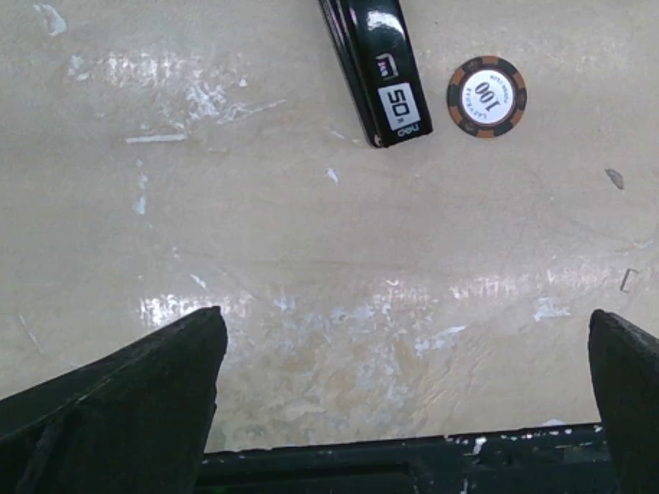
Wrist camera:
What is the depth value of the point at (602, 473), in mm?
339 mm.
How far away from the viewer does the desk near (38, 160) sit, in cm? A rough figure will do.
That's 30 cm.
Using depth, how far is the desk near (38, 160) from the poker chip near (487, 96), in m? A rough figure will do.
0.21 m or so.
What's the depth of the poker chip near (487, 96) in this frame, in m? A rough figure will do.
It's 0.29 m away.
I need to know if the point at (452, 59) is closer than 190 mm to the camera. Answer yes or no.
no
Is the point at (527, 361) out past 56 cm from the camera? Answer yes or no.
no
